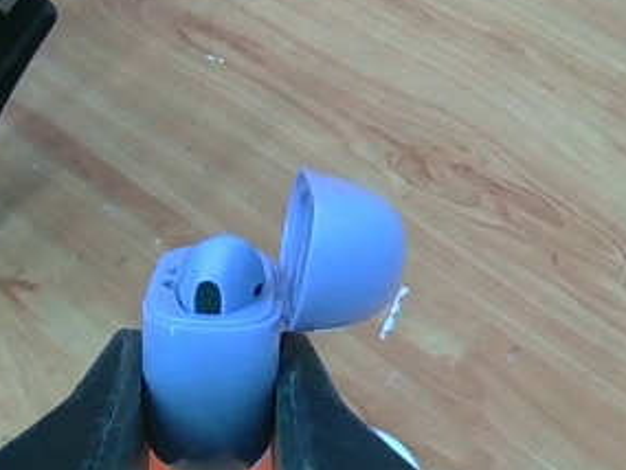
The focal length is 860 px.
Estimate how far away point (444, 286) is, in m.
0.36
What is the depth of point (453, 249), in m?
0.37
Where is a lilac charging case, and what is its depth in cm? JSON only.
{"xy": [220, 301], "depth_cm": 11.9}
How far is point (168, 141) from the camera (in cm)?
39.5
